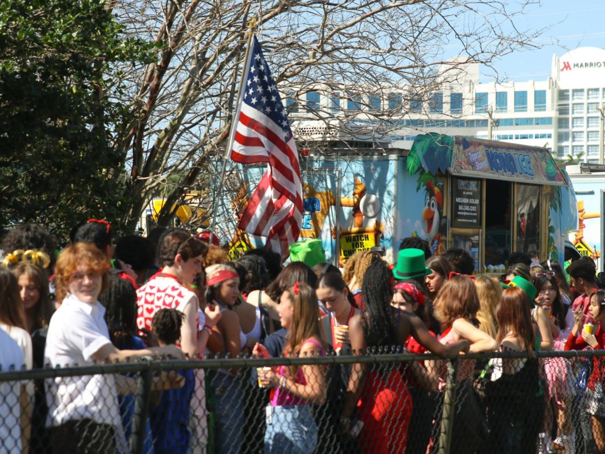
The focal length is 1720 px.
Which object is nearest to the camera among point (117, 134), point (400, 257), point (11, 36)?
point (400, 257)

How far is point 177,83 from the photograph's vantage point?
2431 cm

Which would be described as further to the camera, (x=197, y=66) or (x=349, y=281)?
(x=197, y=66)

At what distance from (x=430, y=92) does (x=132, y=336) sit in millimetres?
15961

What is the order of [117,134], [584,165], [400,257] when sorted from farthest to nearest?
[584,165] > [117,134] > [400,257]

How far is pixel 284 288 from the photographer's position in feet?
38.3

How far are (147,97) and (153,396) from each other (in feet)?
50.6

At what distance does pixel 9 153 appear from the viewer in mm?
16830

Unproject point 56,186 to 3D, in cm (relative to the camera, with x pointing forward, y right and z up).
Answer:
(1868, -266, 43)

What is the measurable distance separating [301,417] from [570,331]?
304 inches

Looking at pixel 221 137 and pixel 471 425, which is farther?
pixel 221 137

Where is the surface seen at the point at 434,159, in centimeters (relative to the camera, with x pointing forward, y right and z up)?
(2405, 184, 94)

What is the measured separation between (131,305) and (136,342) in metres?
0.20

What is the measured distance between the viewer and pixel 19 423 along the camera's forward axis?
7381 millimetres

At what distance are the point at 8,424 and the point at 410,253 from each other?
601cm

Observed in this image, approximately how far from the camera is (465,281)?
448 inches

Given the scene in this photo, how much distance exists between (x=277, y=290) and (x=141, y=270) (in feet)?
3.25

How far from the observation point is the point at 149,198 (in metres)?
23.8

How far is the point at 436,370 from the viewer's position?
10158mm

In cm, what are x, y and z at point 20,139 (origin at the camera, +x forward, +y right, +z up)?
(1675, -274, 85)

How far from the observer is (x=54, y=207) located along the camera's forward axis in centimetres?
1947

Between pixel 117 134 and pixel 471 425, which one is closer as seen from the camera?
pixel 471 425

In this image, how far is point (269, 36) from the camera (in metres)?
23.7
